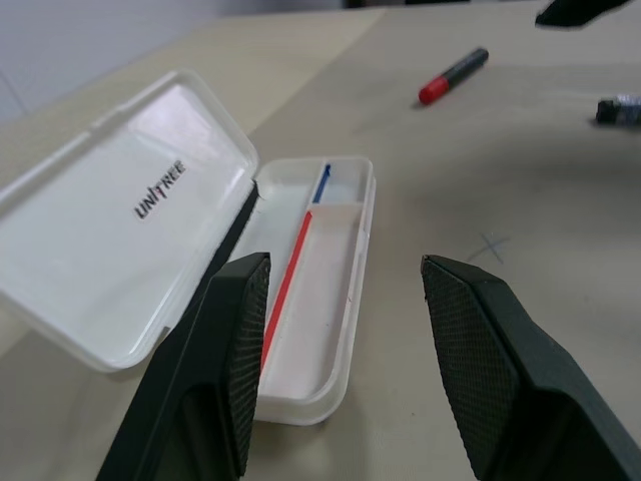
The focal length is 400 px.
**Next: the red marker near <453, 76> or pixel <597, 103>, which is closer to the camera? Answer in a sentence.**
Out of the red marker near <453, 76> and pixel <597, 103>, closest to the camera is pixel <597, 103>.

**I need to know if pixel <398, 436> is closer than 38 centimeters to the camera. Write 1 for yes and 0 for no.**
1

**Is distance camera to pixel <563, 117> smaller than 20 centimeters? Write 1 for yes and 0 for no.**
0

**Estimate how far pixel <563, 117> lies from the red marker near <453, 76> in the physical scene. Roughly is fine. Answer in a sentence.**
Measured point to point, the red marker near <453, 76> and pixel <563, 117> are 12 centimeters apart.

